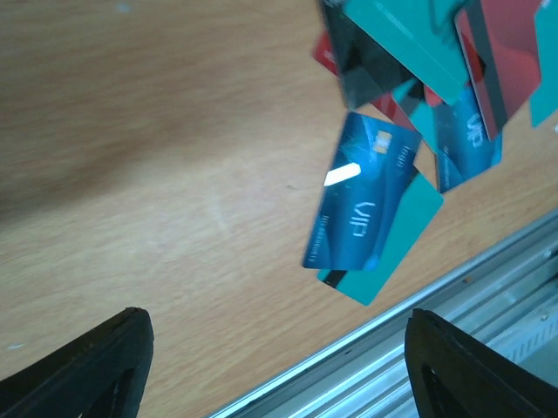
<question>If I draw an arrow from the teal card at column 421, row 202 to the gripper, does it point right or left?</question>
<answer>left</answer>
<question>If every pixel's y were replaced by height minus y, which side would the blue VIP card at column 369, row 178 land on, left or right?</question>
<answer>right</answer>
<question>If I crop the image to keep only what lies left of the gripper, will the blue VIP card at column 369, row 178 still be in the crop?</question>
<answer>no</answer>
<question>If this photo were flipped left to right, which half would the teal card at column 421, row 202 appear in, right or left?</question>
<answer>left</answer>
